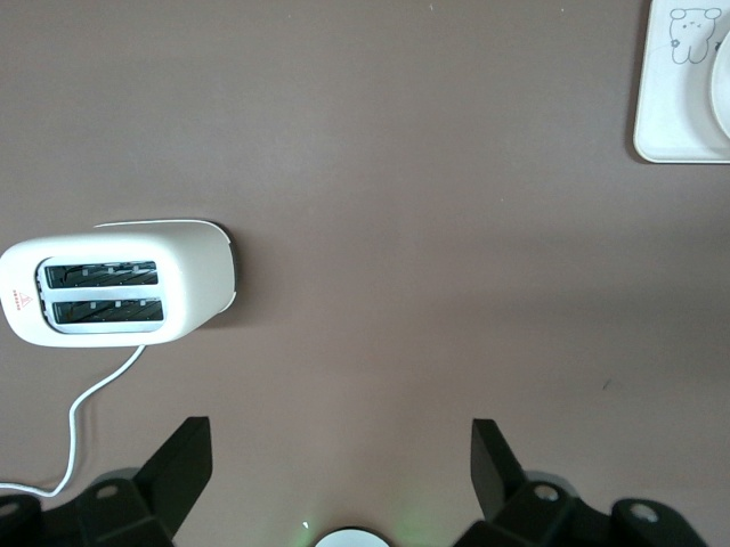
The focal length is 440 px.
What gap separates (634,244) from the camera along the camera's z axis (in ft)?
1.994

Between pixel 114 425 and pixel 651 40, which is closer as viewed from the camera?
pixel 651 40

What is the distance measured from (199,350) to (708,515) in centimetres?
82.8

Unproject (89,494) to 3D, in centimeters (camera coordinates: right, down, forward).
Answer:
(-6.7, 5.2, 10.6)

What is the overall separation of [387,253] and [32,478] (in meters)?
0.695

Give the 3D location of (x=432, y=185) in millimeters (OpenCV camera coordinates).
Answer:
(88, -128, 605)

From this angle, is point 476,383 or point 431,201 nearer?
point 431,201

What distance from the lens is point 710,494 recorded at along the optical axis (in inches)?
26.65

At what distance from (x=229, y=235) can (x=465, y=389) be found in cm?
41.4

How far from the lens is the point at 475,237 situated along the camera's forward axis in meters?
0.616

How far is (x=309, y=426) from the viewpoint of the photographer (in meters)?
0.685

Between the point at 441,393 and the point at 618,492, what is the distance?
12.76 inches

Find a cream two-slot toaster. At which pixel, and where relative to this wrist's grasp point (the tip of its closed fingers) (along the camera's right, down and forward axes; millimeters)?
(115, 285), offset (-282, -54, 343)

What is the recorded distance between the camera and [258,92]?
59.1 centimetres

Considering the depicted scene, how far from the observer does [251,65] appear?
0.584 metres

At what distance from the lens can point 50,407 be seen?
699 millimetres

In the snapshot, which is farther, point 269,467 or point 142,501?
point 269,467

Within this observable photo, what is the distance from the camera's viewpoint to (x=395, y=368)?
660 millimetres
